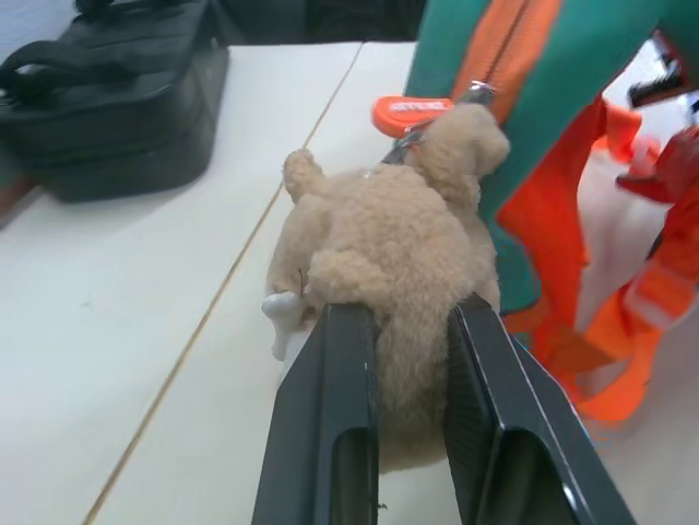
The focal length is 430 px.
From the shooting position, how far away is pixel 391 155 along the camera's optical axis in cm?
11.2

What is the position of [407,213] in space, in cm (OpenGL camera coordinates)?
(1.2, 1.0, -8.8)

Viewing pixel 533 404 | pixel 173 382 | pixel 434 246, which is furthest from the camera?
pixel 173 382

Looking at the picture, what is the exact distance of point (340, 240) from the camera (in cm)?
8.7

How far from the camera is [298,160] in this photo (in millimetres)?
140

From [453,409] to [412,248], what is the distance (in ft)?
0.099

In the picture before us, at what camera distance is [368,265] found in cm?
8.2

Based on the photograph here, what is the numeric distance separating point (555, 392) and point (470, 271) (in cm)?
2.8

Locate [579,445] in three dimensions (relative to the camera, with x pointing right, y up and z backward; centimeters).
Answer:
(3.1, -2.5, -5.8)

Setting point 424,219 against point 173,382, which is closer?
point 424,219

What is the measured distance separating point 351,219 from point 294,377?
0.120 feet

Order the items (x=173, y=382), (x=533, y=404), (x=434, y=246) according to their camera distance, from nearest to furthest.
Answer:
1. (x=533, y=404)
2. (x=434, y=246)
3. (x=173, y=382)

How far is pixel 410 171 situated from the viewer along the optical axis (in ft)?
0.331

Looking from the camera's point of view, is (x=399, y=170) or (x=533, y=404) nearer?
(x=533, y=404)

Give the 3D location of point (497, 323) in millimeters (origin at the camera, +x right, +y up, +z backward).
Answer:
(25, -10, -73)

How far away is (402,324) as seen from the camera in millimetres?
78

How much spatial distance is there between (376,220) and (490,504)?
53 millimetres

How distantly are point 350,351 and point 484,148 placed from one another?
0.064 m

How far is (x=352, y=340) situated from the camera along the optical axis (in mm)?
69

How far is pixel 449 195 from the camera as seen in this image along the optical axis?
101 millimetres

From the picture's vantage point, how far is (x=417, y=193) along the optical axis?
0.093 meters
